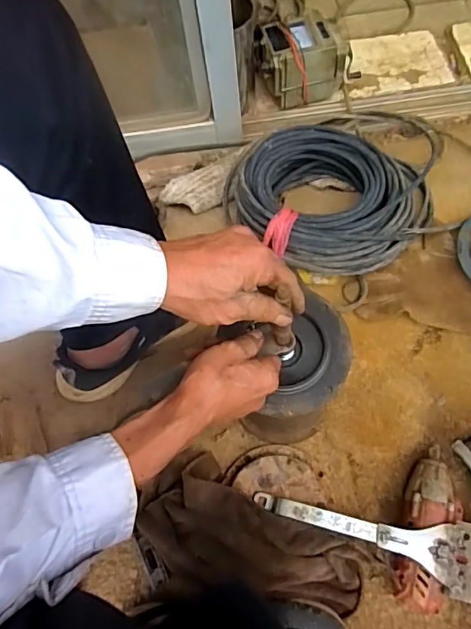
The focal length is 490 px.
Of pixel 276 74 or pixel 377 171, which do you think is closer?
pixel 377 171

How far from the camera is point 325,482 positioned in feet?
2.160

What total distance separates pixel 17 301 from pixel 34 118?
0.129m

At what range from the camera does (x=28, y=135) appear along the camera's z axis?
355 mm

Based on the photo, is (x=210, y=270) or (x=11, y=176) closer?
(x=11, y=176)

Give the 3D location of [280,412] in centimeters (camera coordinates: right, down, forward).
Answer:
(4.9, 10.2, 51.1)

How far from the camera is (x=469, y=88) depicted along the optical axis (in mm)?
999

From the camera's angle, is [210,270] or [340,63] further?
[340,63]

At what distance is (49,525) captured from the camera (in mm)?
324

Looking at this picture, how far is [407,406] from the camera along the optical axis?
699mm

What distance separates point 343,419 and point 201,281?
41.3 cm

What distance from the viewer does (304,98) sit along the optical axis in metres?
1.007

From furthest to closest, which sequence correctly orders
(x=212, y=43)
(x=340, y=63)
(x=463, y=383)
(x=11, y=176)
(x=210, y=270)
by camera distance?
(x=340, y=63), (x=212, y=43), (x=463, y=383), (x=210, y=270), (x=11, y=176)

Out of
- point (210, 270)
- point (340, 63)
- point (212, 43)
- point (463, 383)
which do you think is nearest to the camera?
point (210, 270)

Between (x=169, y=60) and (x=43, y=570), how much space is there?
808mm

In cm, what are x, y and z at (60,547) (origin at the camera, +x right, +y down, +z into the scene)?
(-11.3, 15.2, 32.8)

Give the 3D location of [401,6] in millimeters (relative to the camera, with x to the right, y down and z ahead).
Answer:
(397, -730, 1122)

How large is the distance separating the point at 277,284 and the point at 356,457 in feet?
1.257

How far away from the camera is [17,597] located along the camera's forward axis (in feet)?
1.009

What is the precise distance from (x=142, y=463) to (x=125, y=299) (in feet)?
0.410

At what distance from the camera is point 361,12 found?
3.688 ft

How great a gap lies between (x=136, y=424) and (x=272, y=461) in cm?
30.7

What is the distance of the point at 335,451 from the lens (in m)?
0.683
